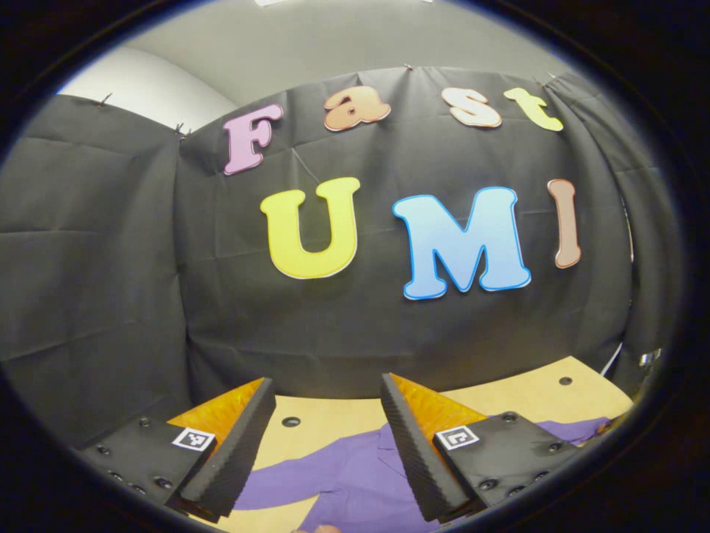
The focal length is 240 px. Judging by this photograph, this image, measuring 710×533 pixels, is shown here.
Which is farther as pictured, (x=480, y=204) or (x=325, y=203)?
(x=325, y=203)

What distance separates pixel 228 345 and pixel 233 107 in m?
3.40

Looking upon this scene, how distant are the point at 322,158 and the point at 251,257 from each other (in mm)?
497

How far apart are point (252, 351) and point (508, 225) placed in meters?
1.03

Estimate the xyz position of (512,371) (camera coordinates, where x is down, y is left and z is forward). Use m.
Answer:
(0.394, -0.553, 0.603)

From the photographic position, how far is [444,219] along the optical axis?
2.125ft

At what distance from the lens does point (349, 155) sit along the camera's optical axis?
758 millimetres

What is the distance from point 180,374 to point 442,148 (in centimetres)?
150.8

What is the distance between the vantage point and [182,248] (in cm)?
92.3

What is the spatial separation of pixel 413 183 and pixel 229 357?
3.379 ft

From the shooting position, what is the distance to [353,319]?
0.72 m

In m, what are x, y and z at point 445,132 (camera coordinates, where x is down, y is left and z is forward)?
(-0.522, -0.328, 0.653)

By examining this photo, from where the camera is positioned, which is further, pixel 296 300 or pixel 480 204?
pixel 296 300

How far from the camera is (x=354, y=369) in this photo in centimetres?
70.9

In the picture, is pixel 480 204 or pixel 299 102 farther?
pixel 299 102

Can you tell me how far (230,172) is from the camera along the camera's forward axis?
0.88 meters

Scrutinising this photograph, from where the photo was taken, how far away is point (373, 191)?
72.9 cm

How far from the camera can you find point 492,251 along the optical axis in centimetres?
60.8

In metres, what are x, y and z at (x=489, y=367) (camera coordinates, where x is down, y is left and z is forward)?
(0.365, -0.453, 0.618)

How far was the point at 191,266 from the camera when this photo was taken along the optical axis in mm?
904

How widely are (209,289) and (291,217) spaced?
20.13 inches
